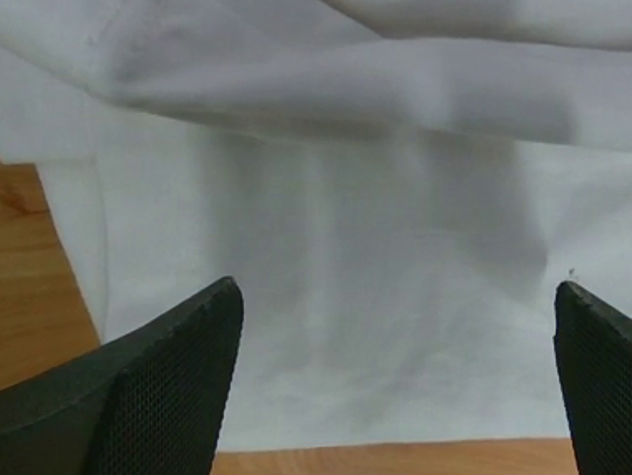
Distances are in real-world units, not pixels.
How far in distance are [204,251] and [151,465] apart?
0.08 meters

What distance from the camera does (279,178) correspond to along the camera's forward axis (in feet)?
0.54

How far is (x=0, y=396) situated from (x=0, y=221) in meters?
0.10

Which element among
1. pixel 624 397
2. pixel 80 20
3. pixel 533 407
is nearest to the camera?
pixel 624 397

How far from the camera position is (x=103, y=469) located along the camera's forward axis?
0.283 ft

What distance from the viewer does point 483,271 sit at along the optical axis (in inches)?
6.74

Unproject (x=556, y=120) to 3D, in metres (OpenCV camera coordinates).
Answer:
(0.054, -0.026, 0.139)

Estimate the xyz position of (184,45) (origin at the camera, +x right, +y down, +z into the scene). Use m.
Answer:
(-0.027, -0.039, 0.136)

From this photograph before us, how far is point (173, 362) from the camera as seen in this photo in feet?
0.36

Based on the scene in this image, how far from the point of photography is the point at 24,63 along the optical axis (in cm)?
15.6

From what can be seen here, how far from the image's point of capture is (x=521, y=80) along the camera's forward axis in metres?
0.14

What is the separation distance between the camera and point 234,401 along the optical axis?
0.19 meters

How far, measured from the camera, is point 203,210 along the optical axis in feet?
0.56

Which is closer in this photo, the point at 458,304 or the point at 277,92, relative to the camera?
the point at 277,92

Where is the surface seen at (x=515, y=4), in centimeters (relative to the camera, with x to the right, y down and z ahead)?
(4.6, -5.4, 14.3)

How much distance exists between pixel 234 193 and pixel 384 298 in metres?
0.05

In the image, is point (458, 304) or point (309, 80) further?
point (458, 304)

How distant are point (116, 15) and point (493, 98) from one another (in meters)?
0.08

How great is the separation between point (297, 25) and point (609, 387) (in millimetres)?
95

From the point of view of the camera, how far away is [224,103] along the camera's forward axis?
0.464ft

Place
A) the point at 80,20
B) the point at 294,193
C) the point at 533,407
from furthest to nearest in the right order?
the point at 533,407 > the point at 294,193 > the point at 80,20

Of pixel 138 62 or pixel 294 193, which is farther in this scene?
pixel 294 193

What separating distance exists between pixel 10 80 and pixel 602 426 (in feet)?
0.48
